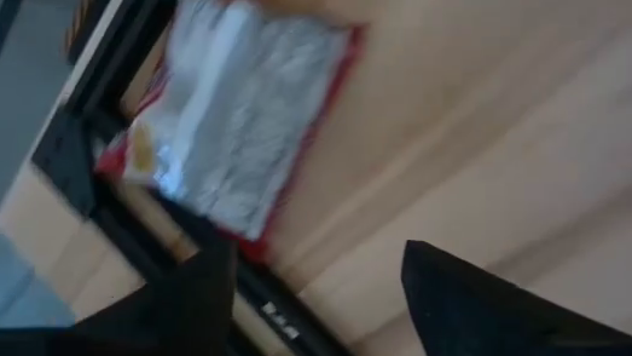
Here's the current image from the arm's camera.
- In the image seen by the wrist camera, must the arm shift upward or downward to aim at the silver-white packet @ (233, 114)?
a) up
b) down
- a) up
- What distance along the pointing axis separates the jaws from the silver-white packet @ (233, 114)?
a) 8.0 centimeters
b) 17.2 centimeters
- a) 8.0 centimeters
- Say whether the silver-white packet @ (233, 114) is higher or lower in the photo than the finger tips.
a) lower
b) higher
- b) higher
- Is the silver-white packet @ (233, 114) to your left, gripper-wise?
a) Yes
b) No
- a) Yes
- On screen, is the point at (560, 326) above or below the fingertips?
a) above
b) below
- b) below
